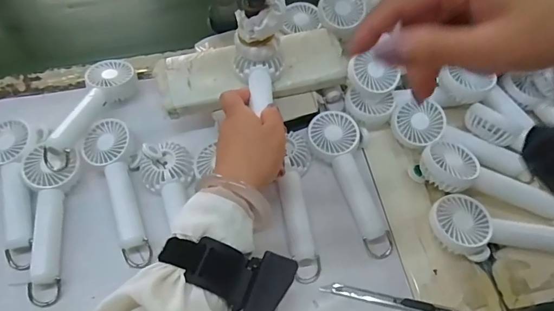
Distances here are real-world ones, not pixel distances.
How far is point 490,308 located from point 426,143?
6.85 inches

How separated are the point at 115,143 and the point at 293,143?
19.4 cm

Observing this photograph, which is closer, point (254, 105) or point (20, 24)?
point (254, 105)

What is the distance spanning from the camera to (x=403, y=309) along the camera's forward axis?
381mm

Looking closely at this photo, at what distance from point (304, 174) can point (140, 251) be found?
0.191 metres

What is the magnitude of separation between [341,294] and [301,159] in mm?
145

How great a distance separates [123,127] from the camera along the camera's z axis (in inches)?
17.68

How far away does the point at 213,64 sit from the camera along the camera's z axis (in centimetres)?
46.8

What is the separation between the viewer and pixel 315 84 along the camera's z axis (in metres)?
0.467

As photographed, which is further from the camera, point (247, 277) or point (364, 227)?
point (364, 227)

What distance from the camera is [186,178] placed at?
437 millimetres

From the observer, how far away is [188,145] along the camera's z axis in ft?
1.607

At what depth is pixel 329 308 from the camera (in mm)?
388

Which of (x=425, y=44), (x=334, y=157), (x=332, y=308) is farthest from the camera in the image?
(x=334, y=157)

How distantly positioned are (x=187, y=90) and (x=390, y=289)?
0.980 ft

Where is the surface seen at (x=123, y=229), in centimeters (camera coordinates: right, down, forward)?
(-15.4, 7.5, 40.7)

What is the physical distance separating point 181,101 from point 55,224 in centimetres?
18.2

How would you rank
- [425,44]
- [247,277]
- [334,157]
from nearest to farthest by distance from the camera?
1. [425,44]
2. [247,277]
3. [334,157]

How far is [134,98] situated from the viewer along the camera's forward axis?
1.655 feet

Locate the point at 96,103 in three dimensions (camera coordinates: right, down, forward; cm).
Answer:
(-20.7, -6.0, 46.4)

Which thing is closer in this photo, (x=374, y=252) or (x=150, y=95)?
(x=374, y=252)

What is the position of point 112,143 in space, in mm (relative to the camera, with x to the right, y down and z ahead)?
(-180, -13, 441)

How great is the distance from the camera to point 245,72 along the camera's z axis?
0.443 metres
